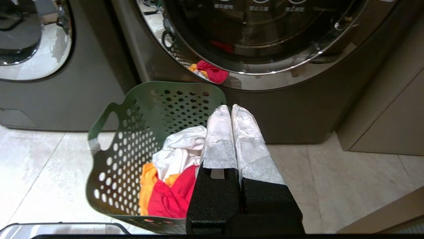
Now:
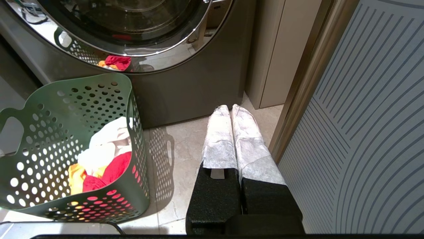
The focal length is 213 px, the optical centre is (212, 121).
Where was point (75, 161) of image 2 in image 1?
[149, 159]
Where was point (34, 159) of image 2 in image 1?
[120, 154]
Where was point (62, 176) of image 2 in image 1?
[136, 173]
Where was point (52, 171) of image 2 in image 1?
[130, 167]
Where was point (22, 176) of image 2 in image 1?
[109, 171]
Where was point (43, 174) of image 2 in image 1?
[123, 169]
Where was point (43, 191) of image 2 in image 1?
[120, 186]
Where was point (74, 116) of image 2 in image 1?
[158, 114]
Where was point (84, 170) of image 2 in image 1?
[156, 172]
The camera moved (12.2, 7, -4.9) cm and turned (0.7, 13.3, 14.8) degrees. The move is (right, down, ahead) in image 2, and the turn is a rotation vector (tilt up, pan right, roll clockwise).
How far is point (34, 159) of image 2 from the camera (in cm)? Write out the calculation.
In image 1: (120, 154)
Lens distortion: small
Without the rotation = (120, 154) rotated by (-0.7, -13.3, -14.8) degrees = (68, 194)
Disparity in y = 194 − 159 = 35 px
Pixels from centre = 194 − 121 = 73 px
Depth = (focal length × move down − pixels from centre × move ahead) / disparity = (213 × 7 − 73 × (-4.9)) / 35 = (1491 − (-357.7)) / 35 = 1848.7 / 35 = 52.8 cm
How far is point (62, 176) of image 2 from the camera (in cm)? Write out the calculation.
In image 1: (136, 173)
Lens distortion: small
Without the rotation = (136, 173) rotated by (-0.7, -13.3, -14.8) degrees = (93, 208)
Disparity in y = 208 − 176 = 32 px
Pixels from centre = 208 − 121 = 87 px
Depth = (focal length × move down − pixels from centre × move ahead) / disparity = (213 × 7 − 87 × (-4.9)) / 32 = (1491 − (-426.3)) / 32 = 1917.3 / 32 = 59.9 cm
